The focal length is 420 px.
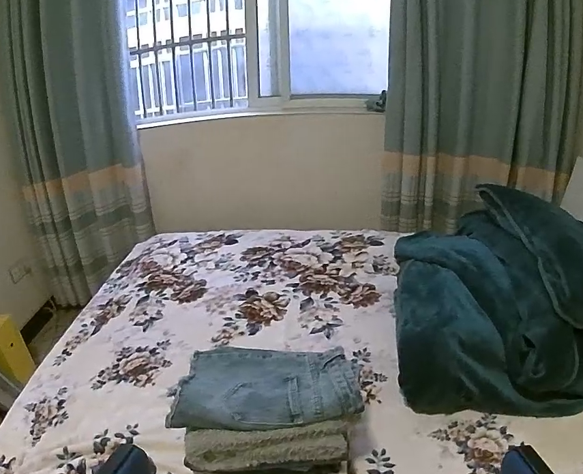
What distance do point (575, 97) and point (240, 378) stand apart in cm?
188.5

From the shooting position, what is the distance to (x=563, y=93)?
157.7 cm

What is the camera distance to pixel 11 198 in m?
2.070

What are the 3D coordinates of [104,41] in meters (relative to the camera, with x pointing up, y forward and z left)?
(1.016, 1.783, 0.919)

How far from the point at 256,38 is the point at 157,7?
0.635m

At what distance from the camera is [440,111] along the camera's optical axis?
174.0cm

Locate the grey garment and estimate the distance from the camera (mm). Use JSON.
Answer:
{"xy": [266, 448], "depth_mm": 644}

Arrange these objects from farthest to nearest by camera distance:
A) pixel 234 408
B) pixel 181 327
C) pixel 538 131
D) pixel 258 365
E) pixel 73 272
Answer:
pixel 73 272, pixel 538 131, pixel 181 327, pixel 258 365, pixel 234 408

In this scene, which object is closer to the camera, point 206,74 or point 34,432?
point 34,432

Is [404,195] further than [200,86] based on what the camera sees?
No

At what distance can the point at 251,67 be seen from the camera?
6.625ft

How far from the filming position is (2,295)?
1966 millimetres

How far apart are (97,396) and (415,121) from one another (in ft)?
5.255

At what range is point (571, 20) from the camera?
1446mm

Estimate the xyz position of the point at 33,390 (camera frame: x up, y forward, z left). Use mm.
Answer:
(-431, 1077, 830)

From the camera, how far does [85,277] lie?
2242mm

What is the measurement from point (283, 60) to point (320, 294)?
1.209 metres

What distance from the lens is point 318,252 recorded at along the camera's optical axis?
168.7 cm
